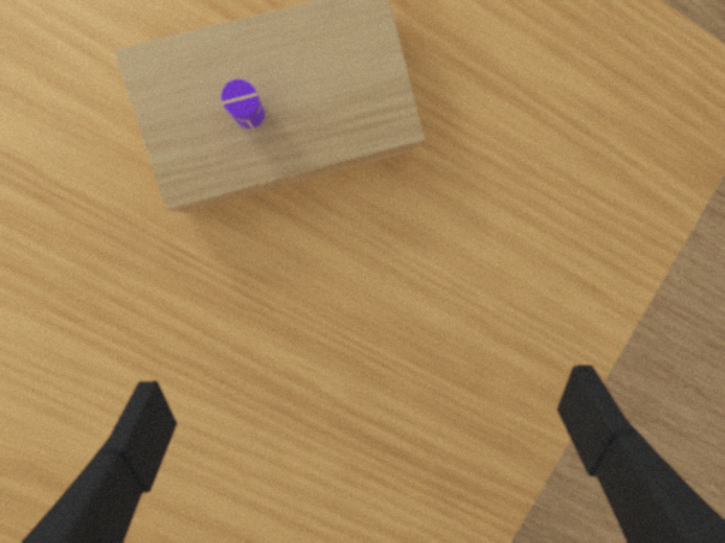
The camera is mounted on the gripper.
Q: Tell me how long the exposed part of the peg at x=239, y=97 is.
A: 3.0 cm
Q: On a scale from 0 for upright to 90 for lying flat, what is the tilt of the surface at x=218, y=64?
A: 90°
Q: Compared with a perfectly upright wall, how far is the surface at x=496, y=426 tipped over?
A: 90°
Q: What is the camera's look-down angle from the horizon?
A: 83°
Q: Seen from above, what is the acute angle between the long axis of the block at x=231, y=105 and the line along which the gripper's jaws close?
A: 14°
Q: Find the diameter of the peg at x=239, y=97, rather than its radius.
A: 2.1 cm
